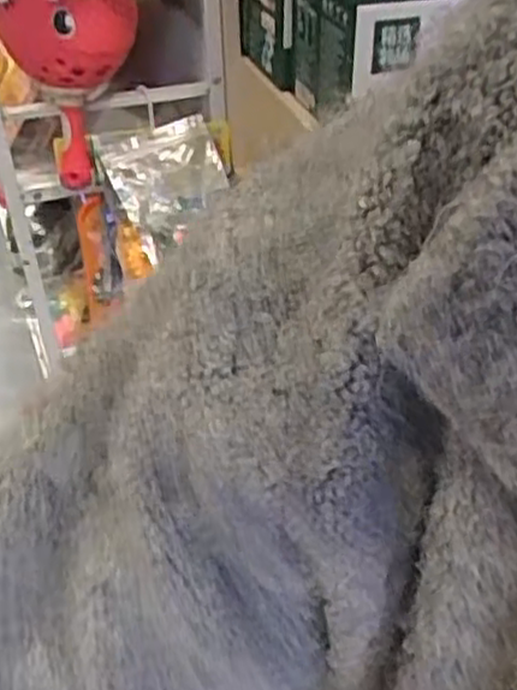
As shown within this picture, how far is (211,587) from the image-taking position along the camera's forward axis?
280 millimetres

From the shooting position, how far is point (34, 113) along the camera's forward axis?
0.989 m

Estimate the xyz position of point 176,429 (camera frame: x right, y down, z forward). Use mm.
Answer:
(-25, 27, 254)

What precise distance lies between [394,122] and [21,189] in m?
0.897

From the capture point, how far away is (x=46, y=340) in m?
1.280

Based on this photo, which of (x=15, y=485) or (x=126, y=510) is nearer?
(x=126, y=510)

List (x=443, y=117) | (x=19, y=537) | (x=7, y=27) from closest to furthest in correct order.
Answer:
1. (x=443, y=117)
2. (x=19, y=537)
3. (x=7, y=27)

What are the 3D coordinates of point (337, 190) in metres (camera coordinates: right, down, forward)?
(0.025, -0.049, 0.260)

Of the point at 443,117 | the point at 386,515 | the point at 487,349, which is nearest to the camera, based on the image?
the point at 487,349

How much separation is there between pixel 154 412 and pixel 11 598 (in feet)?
0.360

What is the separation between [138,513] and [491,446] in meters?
0.125

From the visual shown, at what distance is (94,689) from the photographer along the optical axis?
0.989ft

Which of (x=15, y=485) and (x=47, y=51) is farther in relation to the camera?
(x=47, y=51)

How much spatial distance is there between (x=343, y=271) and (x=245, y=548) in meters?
0.093

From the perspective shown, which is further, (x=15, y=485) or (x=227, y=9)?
(x=227, y=9)

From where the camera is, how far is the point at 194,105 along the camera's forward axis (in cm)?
103.6

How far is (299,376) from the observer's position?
0.804ft

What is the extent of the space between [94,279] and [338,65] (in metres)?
0.478

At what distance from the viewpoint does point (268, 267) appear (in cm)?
26.8

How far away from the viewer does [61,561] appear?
12.71 inches

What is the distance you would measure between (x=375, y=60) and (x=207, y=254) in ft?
1.875

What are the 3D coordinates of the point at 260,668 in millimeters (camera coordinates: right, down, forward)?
(1, 123, 301)

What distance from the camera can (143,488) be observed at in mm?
269
